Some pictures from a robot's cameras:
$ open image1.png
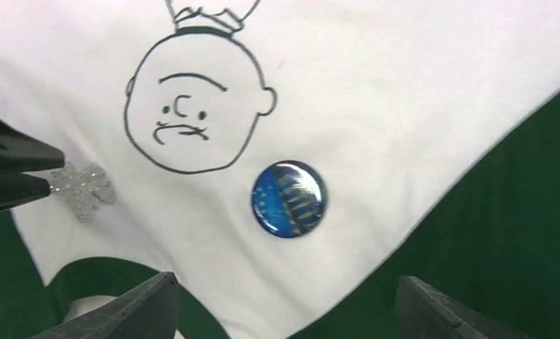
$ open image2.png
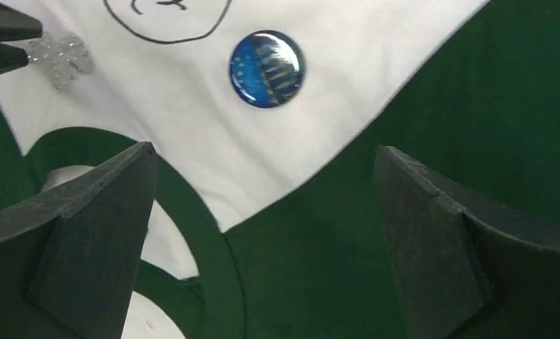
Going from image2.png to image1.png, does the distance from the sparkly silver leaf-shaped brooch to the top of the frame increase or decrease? Increase.
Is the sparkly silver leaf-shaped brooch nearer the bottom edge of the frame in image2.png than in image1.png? No.
